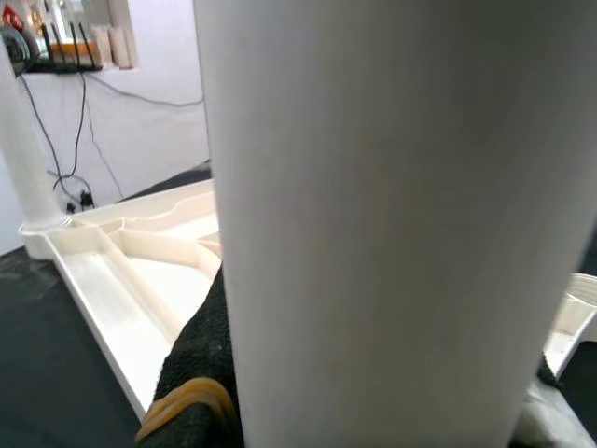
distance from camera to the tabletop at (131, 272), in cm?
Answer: 28.0
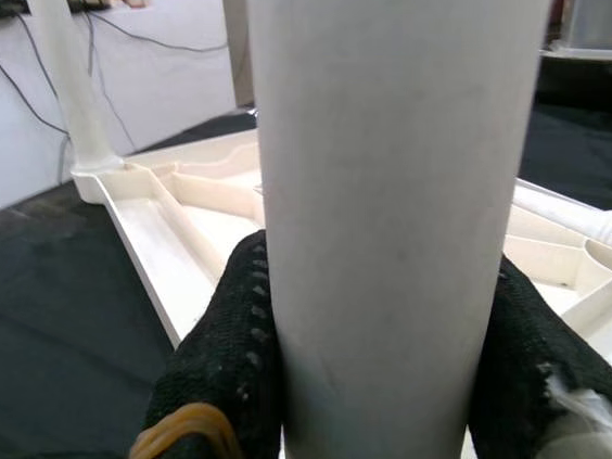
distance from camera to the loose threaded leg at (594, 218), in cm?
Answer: 26.3
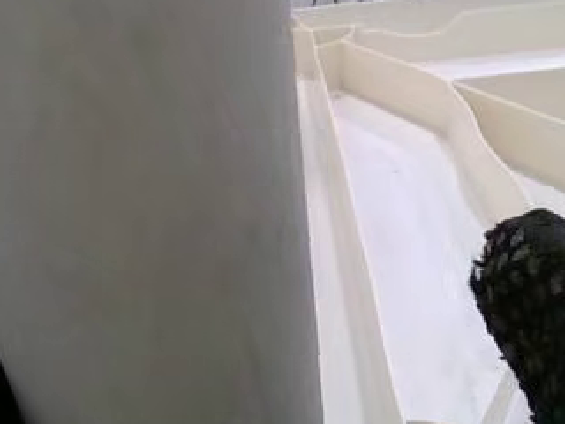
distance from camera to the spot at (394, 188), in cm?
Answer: 32.8
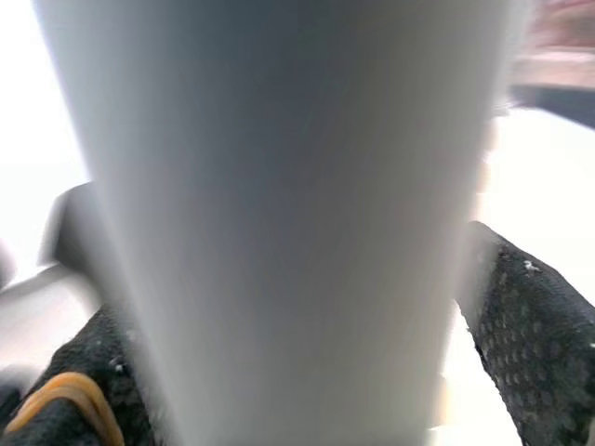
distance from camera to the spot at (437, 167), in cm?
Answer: 5.3
